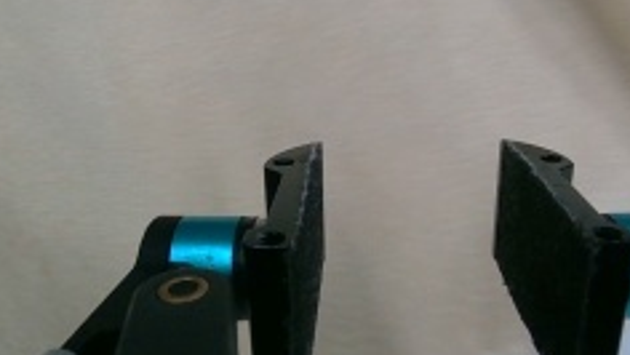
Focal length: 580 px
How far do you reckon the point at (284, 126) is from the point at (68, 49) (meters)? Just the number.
0.079

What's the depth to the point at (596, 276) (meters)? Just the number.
0.070

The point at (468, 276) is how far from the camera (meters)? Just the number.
0.164

